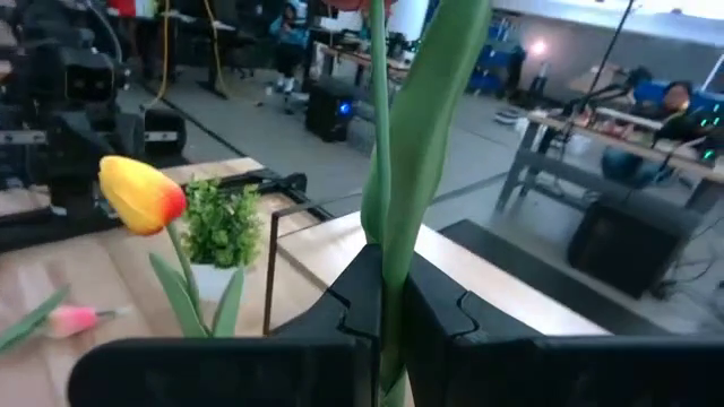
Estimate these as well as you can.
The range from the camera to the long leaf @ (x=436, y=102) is 87 mm.
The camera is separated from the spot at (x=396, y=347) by 91 mm.
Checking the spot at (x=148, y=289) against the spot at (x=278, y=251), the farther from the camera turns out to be the spot at (x=148, y=289).
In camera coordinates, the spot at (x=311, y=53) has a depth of 4143 mm.
